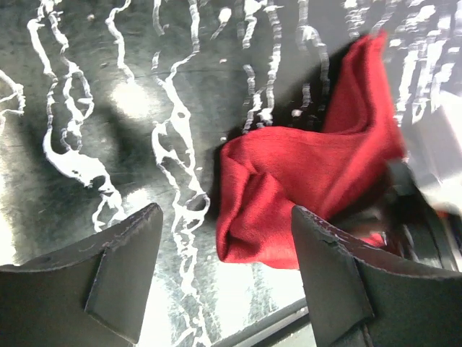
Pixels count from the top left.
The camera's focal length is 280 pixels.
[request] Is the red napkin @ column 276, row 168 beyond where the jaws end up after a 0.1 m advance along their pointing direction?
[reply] nope
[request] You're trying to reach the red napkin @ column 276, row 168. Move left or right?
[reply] right
